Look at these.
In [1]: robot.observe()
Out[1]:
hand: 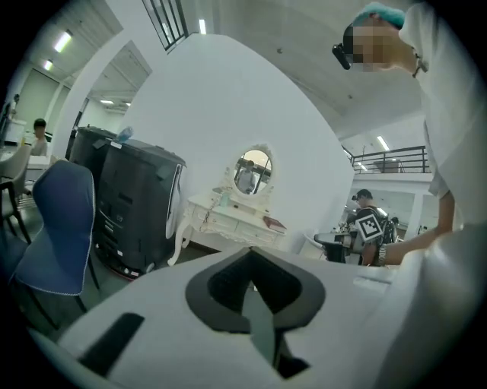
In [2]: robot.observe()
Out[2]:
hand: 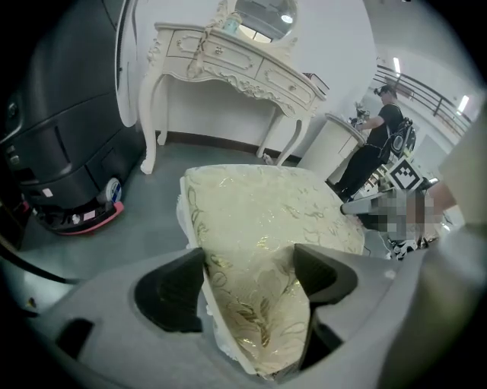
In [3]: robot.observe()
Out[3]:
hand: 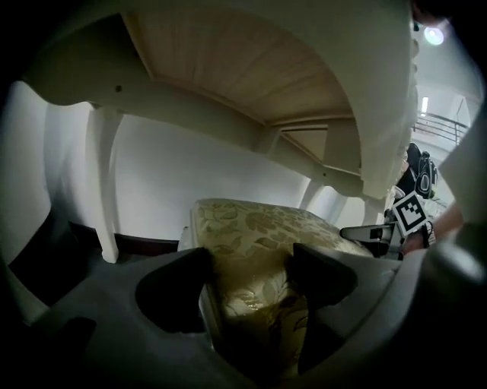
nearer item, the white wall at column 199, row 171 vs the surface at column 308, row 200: The white wall at column 199, row 171
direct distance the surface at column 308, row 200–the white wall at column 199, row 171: 0.60 metres
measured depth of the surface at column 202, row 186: 0.41 metres
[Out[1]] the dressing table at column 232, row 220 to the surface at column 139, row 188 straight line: 0.74 metres
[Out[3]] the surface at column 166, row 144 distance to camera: 0.30 metres
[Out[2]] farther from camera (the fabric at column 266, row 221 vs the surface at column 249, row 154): The surface at column 249, row 154
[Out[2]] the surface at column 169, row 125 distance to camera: 0.75 metres
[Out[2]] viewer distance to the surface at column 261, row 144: 1.11 metres
